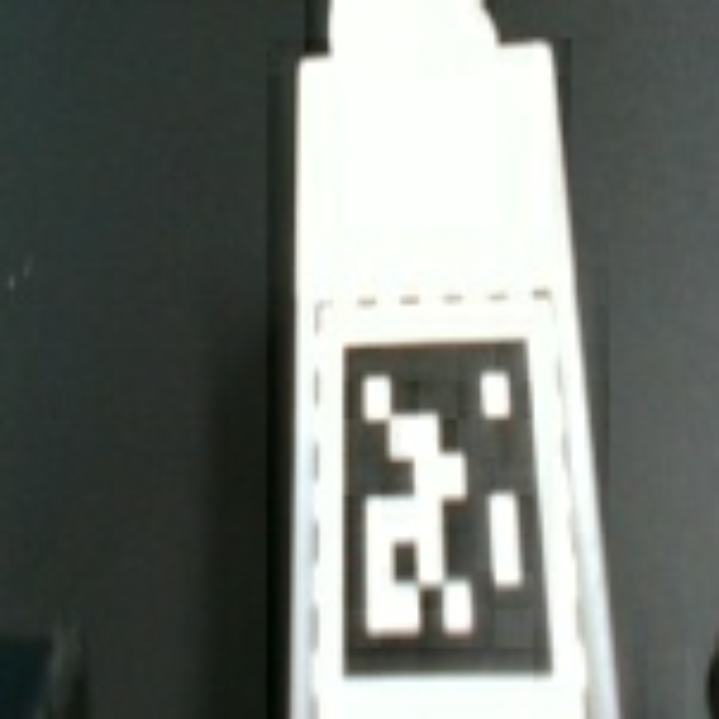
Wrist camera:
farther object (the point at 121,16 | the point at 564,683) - The point at 121,16.
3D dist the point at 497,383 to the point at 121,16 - 84 millimeters.
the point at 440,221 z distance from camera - 83 millimeters.
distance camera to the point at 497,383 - 77 millimeters.
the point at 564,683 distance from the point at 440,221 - 30 millimeters.
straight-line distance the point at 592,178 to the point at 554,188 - 40 millimeters.
